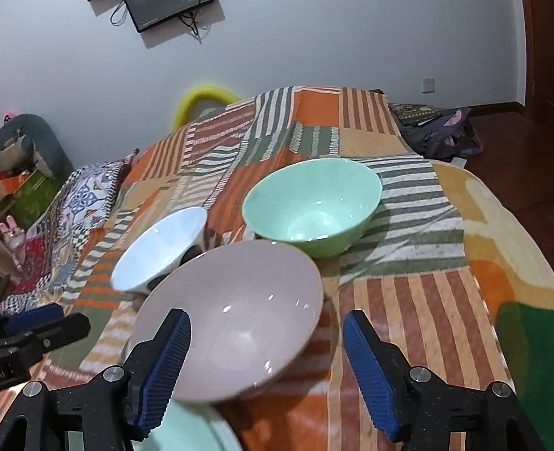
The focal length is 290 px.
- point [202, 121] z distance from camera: 0.769 meters
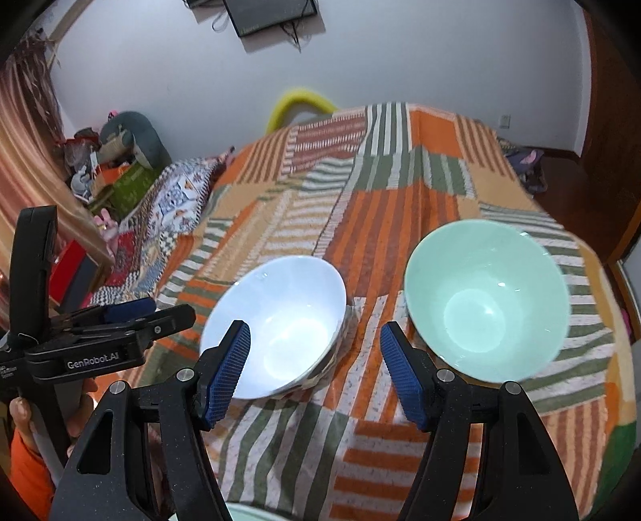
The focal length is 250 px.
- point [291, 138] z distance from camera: 0.566 meters
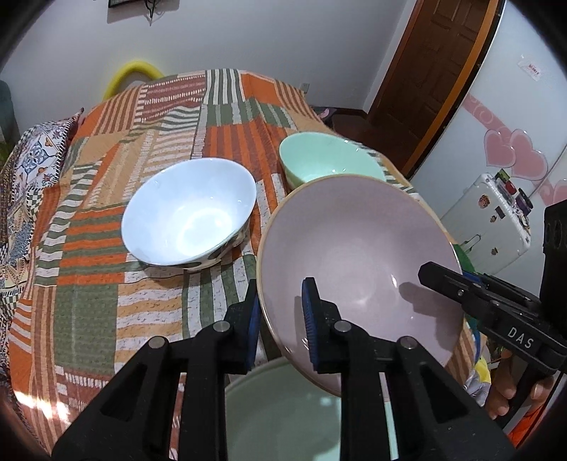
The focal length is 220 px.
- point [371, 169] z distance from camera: 0.282 meters
